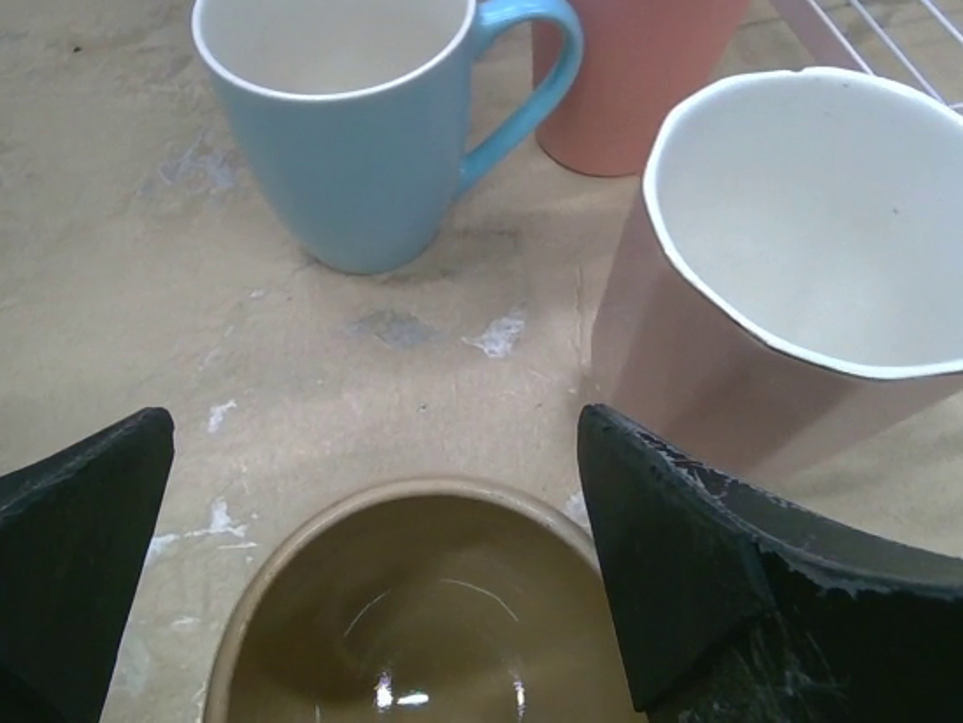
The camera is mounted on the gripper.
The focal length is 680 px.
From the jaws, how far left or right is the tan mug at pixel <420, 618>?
right: 1.1 cm

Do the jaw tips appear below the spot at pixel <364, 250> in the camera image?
yes

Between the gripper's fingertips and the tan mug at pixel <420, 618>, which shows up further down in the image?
the tan mug at pixel <420, 618>

